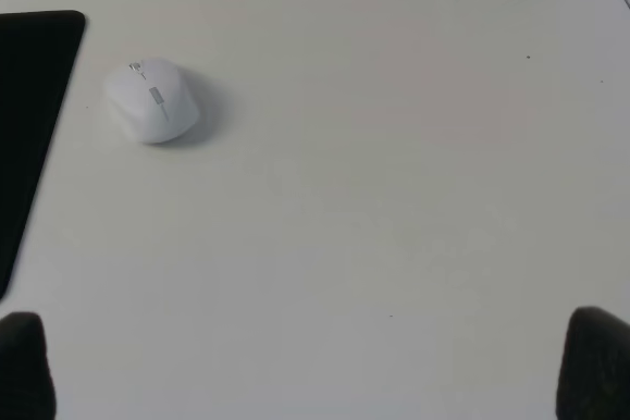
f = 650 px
Prompt: Determine the left-right offset of the mouse at (147, 90) from the fingertips. I need it in m. Reply in plain English.
Response: Compared with the fingertips, the mouse at (147, 90) sits off to the side by 0.102 m left.

Prompt: Is the gripper going to be short of the mouse at (147, 90) even after moving 0.5 m in the direction it points?
Response: no

